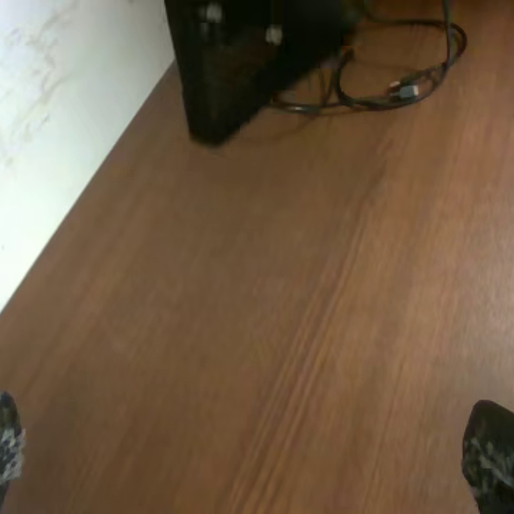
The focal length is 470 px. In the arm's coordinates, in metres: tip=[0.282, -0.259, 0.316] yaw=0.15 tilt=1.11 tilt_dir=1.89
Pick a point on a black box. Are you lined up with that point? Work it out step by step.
Black box: pixel (243, 64)
Going straight down, the gripper lands: below the picture
Offset right in the picture ≈ -0.001 m
Offset up in the picture ≈ 0.126 m
Picture right, in the arm's axes = (cos(yaw), sin(yaw)) = (cos(0.15), sin(0.15)) = (0.989, 0.149)
Picture up, in the arm's axes = (-sin(yaw), cos(yaw)) = (-0.149, 0.989)
Move = offset right × picture right + offset up × picture up = -0.001 × (0.989, 0.149) + 0.126 × (-0.149, 0.989) = (-0.020, 0.124) m
Goal = tip + move = (0.282, -0.259) + (-0.020, 0.124) = (0.262, -0.135) m
Length of the move = √((-0.020)² + 0.124²) = 0.126 m
Lined up (within 0.02 m)? 0.126 ≥ 0.02, so no
